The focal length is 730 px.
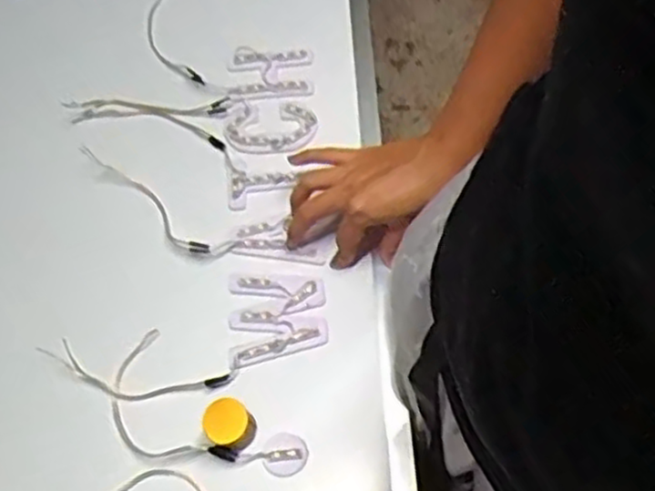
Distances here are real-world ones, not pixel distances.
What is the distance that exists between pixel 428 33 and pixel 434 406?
4.459ft

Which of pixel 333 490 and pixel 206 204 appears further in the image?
pixel 206 204

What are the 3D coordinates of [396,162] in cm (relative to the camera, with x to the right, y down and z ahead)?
(5.4, -6.4, 56.3)

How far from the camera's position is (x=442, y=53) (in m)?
1.706

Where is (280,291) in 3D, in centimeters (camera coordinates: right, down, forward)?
(-3.9, 3.9, 62.3)

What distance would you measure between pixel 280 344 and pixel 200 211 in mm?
281

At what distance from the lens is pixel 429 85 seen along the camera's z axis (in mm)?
1667

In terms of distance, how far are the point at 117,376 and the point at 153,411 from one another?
1.61 inches

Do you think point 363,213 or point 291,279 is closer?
point 363,213

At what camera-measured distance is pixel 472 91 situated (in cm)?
53.1

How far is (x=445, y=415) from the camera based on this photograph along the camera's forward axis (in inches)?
17.86

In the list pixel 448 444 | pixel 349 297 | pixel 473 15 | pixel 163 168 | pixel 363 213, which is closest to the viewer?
pixel 448 444

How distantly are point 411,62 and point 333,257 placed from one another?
1.135 metres

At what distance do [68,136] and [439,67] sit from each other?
3.759 ft

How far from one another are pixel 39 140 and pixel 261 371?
0.323 metres

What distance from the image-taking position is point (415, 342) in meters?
0.505

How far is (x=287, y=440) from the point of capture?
57.6 centimetres

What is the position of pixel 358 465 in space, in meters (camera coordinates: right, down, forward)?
(0.025, 0.173, 0.573)

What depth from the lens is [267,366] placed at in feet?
1.960

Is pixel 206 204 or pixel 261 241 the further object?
pixel 206 204

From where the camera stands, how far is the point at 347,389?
59.1cm

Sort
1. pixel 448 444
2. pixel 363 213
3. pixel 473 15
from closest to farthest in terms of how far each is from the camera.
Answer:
pixel 448 444 → pixel 363 213 → pixel 473 15

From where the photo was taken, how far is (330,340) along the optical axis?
23.79 inches
